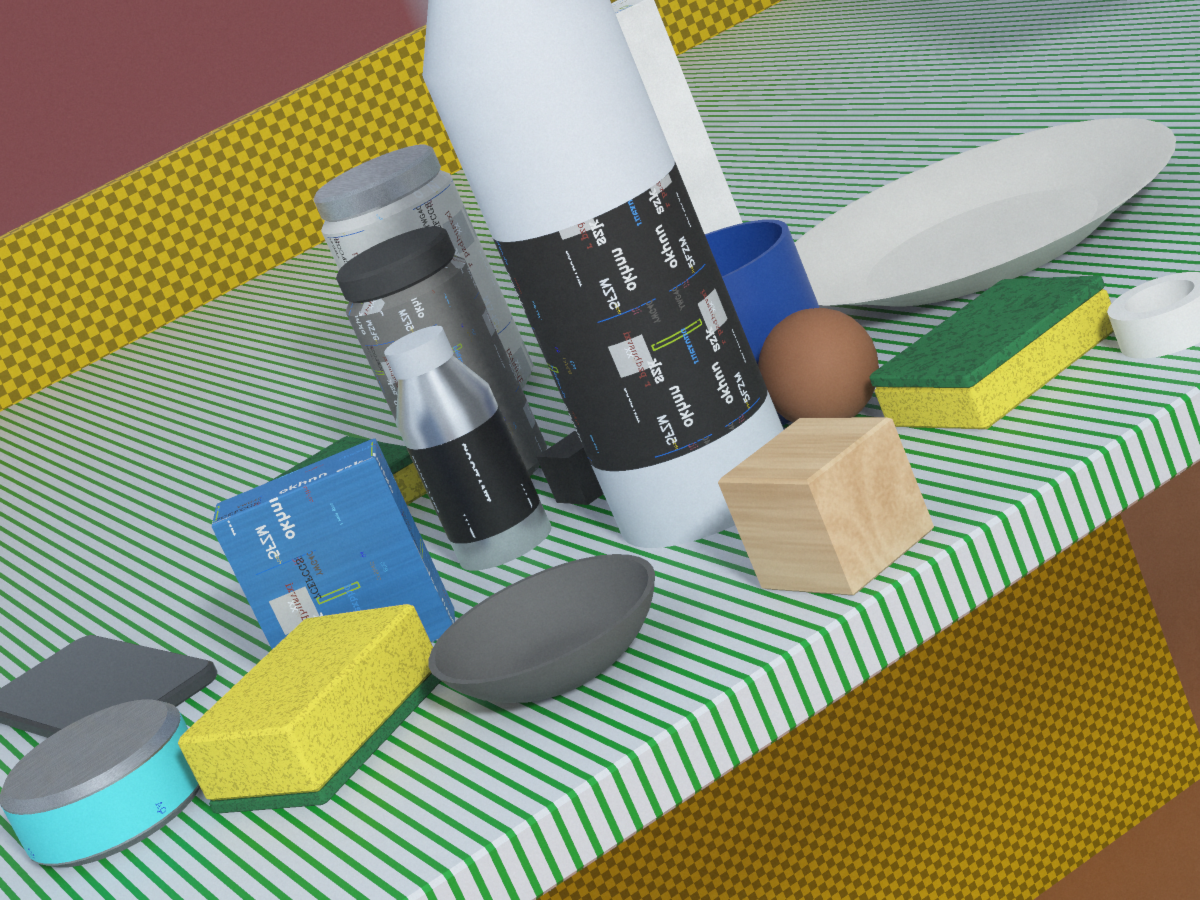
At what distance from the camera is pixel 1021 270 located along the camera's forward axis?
1.251 m

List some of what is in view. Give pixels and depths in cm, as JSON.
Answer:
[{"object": "ball", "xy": [818, 365], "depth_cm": 113.5}, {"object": "can", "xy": [100, 784], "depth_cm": 102.9}]

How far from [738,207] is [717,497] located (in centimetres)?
53.9

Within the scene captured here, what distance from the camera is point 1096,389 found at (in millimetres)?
1082

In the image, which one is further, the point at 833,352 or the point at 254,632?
the point at 254,632

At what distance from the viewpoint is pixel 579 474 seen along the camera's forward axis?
1200 mm

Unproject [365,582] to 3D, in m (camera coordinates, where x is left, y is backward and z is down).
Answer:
(0.105, -1.107, 0.059)

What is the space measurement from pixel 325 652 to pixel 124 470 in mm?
598

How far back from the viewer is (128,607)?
4.405 ft

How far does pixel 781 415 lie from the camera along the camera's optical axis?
119.6 centimetres

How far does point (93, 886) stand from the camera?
3.345ft

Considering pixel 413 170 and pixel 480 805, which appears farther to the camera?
pixel 413 170

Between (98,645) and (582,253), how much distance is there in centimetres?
38.0

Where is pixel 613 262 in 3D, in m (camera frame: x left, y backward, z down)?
(-0.006, -1.062, -0.081)

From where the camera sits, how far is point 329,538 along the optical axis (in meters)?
1.099

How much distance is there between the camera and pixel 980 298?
1.167 metres

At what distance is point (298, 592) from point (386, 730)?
98mm

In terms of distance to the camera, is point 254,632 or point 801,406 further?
point 254,632
